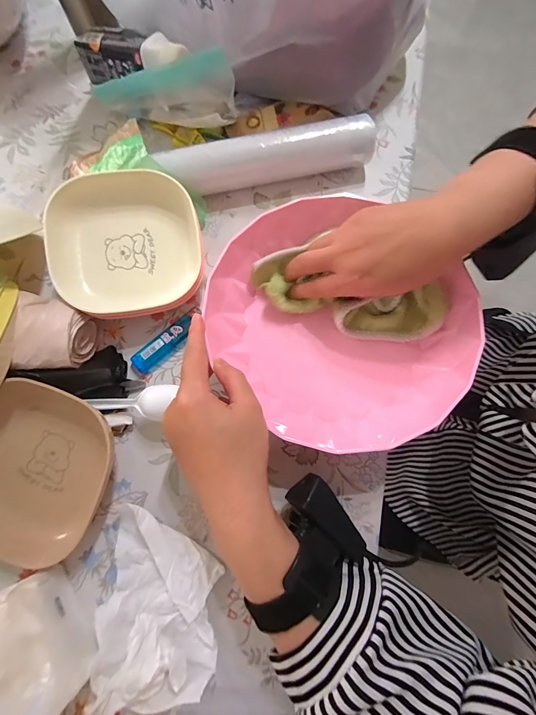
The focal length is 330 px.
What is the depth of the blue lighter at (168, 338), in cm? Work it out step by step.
Edges: (131, 365), (198, 310)
True size ≈ 8.9 cm
Size in the image = √((198 - 131)² + (365 - 310)²) = 87 px
Distance from the camera = focal length · true size / size in the image = 330 · 8.9 / 87 = 33.8 cm
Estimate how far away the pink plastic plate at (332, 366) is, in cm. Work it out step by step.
Edges: (202, 316), (483, 316)
True size ≈ 26.7 cm
Size in the image = 483 - 202 = 281 px
Distance from the camera = focal length · true size / size in the image = 330 · 26.7 / 281 = 31.4 cm
